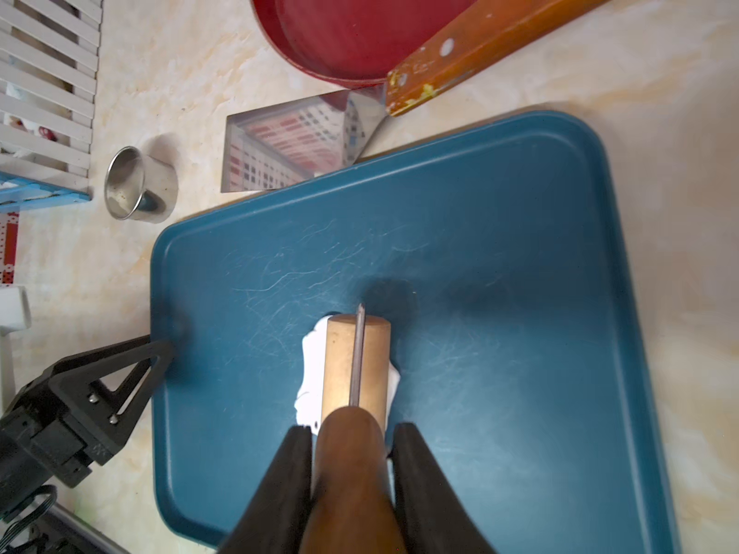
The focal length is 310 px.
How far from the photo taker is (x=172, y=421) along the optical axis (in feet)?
0.943

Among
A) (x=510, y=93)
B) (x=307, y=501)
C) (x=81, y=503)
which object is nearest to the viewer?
(x=307, y=501)

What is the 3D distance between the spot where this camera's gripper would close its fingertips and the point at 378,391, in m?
0.071

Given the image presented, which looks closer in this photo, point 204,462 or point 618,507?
point 618,507

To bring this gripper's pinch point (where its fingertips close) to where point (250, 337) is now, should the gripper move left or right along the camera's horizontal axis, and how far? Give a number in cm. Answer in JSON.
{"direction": "left", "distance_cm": 9.4}

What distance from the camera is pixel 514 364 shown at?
0.183 meters

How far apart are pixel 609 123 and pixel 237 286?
27.4cm

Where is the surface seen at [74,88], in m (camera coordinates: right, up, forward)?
(-0.394, 0.235, 0.382)

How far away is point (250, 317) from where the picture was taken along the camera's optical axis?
256 millimetres

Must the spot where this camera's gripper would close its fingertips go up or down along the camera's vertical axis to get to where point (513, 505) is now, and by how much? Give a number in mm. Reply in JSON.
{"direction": "down", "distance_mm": 69}

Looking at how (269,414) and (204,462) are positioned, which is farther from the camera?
(204,462)

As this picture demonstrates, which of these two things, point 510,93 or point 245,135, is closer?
point 510,93

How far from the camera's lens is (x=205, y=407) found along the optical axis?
271mm

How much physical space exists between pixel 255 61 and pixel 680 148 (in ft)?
1.006

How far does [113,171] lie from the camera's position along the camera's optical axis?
307 mm

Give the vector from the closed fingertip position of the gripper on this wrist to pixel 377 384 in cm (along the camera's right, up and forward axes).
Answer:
(1.0, -0.3, 6.9)

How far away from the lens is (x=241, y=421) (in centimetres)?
25.4

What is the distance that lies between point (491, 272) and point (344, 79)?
0.563 feet

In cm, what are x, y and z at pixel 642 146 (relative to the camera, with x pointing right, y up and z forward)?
(14.1, 6.3, 17.0)

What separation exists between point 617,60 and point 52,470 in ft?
1.407

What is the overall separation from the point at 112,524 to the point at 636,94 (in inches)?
22.08

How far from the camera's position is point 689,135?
0.163 m

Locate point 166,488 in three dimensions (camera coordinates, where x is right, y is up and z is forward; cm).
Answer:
(-19.5, -18.8, 28.5)

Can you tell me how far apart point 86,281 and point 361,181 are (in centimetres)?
38.4

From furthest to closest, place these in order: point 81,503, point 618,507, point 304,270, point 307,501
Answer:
1. point 81,503
2. point 304,270
3. point 618,507
4. point 307,501

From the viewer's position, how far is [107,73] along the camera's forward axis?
371 mm

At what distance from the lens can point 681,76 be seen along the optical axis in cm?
16.6
